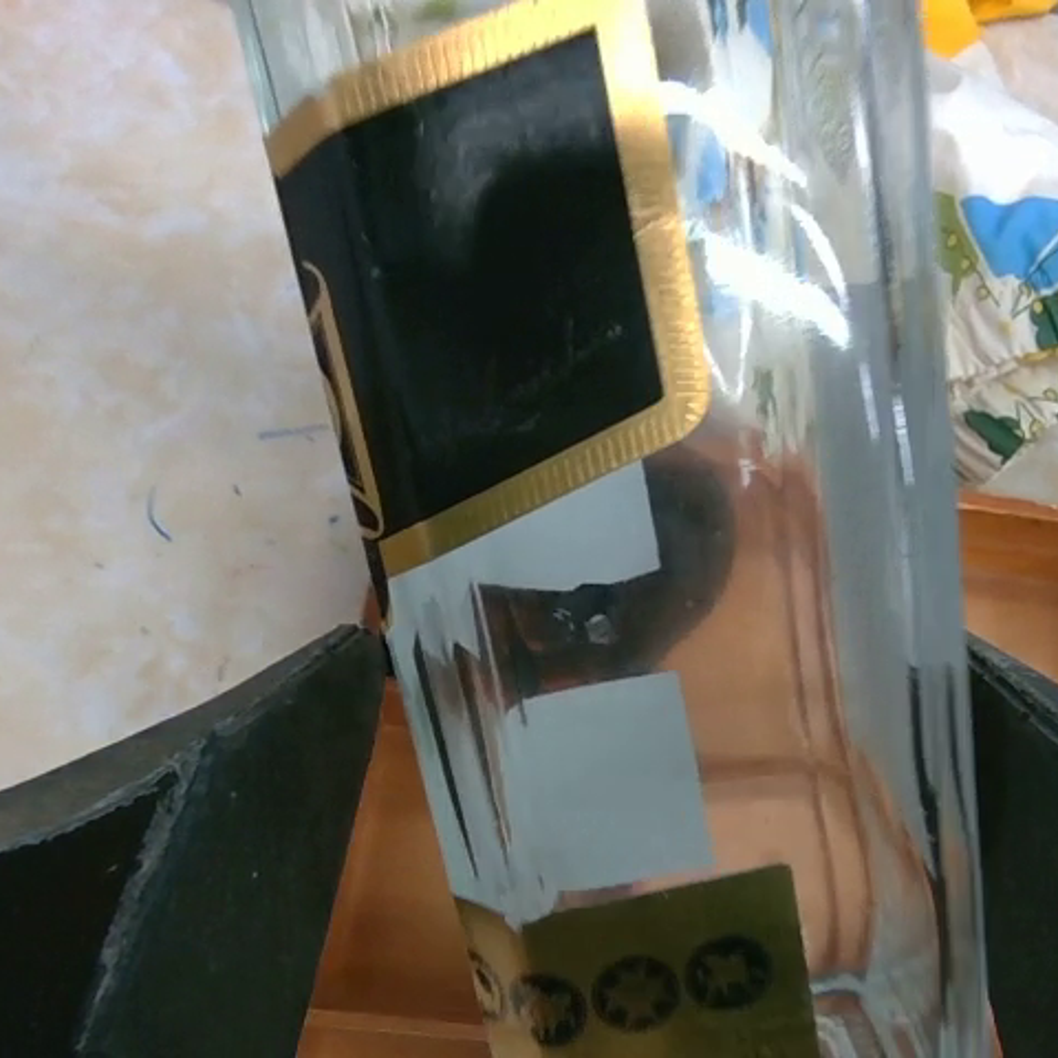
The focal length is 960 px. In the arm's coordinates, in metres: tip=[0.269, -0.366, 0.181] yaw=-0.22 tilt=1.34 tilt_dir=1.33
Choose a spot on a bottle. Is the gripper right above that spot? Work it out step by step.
Bottle: at (602, 186)
Spot straight below the gripper: (647, 652)
Gap right in the image ~ -0.012 m
Gap up in the image ~ 0.016 m
Image right, in the arm's axes = (cos(yaw), sin(yaw)) = (cos(-0.22), sin(-0.22)) = (0.976, -0.218)
Image up, in the arm's axes = (-sin(yaw), cos(yaw)) = (0.218, 0.976)
Move = gap right * image right + gap up * image up = -0.012 * (0.976, -0.218) + 0.016 * (0.218, 0.976) = (-0.008, 0.018) m
New position = tip + move = (0.269, -0.366) + (-0.008, 0.018) = (0.261, -0.348) m
Length of the move = sqrt((-0.008)**2 + 0.018**2) = 0.01970 m
Lined up (within 0.02 m)? 0.01970 < 0.02, so yes
